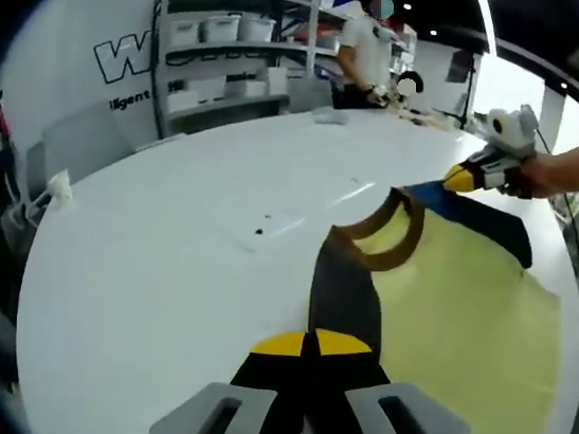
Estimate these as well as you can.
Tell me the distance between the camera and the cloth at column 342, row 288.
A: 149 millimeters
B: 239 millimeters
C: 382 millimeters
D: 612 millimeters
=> A
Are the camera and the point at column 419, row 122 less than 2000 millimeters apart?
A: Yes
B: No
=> A
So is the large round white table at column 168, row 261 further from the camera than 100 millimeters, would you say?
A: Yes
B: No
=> A
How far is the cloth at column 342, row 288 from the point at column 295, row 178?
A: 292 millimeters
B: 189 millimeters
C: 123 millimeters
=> A
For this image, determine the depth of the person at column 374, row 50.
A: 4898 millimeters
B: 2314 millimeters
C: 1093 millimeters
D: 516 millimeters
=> C
